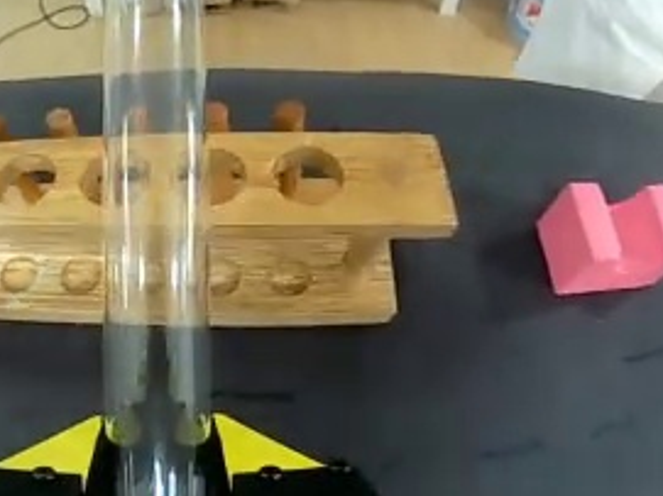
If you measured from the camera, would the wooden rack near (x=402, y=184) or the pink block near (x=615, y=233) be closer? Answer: The wooden rack
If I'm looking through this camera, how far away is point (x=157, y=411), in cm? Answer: 8.9 cm
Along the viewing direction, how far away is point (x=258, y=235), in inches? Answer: 6.0 in
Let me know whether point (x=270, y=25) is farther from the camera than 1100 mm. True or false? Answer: True
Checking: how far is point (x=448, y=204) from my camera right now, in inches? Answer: 6.2 in
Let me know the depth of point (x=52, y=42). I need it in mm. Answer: 1326 mm
